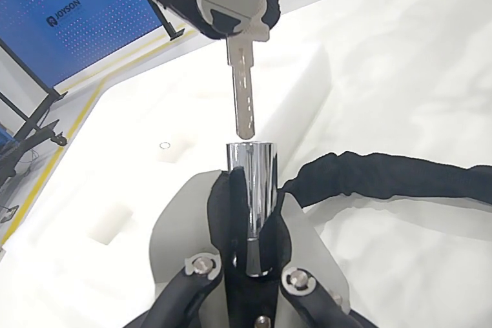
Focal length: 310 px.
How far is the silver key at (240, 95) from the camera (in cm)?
11.1
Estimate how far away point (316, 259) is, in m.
0.097
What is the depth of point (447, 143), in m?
0.221
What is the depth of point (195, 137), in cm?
29.7
